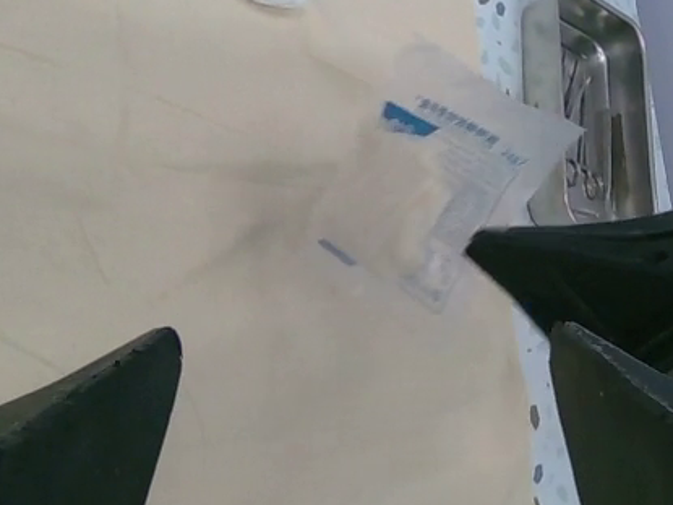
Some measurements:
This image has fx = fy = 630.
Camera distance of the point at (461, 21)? Approximately 518 mm
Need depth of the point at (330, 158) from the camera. Approximately 420 mm
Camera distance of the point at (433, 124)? Approximately 291 mm
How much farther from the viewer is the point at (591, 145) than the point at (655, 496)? Approximately 531 mm
